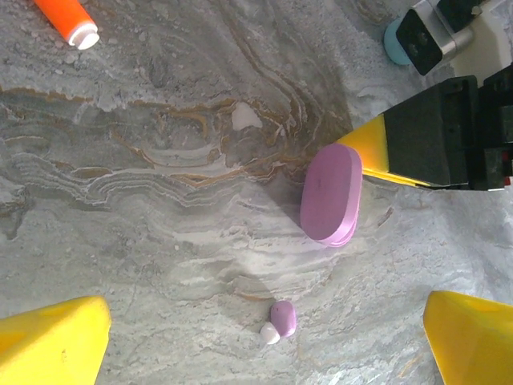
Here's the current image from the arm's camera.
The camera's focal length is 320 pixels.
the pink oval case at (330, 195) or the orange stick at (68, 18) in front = The orange stick
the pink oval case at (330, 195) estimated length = 6.1 centimetres
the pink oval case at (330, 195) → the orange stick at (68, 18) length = 15.5 centimetres
